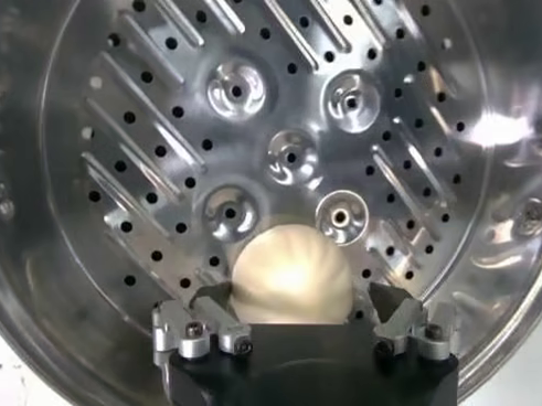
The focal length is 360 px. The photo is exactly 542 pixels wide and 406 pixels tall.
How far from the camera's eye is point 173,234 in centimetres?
22.0

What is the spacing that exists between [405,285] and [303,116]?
13.9cm

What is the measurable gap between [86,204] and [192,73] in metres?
0.095

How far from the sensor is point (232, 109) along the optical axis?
0.701 ft

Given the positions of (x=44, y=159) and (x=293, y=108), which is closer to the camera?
(x=44, y=159)

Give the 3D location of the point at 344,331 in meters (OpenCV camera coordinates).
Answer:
(0.033, 0.057, 0.159)

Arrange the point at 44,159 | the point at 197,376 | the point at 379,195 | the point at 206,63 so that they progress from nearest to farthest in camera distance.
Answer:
the point at 197,376
the point at 44,159
the point at 206,63
the point at 379,195

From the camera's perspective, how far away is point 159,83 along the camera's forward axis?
0.205 m

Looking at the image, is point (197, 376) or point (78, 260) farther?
point (78, 260)

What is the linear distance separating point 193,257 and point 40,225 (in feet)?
0.270

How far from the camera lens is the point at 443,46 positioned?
22.8 centimetres

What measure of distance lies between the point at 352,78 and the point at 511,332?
0.170m

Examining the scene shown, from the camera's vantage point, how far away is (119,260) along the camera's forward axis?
0.213 m

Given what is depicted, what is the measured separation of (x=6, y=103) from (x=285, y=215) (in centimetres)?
15.2

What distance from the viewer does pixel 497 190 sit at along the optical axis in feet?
0.766

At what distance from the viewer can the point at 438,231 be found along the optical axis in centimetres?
24.8

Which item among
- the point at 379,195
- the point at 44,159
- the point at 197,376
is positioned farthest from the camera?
the point at 379,195

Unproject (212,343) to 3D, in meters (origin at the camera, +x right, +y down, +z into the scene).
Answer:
(-0.024, 0.058, 0.150)

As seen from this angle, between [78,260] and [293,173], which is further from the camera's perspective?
[293,173]

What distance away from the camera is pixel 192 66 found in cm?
20.7

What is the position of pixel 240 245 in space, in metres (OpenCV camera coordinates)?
(-0.019, 0.027, 0.228)

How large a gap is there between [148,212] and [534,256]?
8.73 inches

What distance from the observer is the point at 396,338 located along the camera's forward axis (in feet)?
0.477
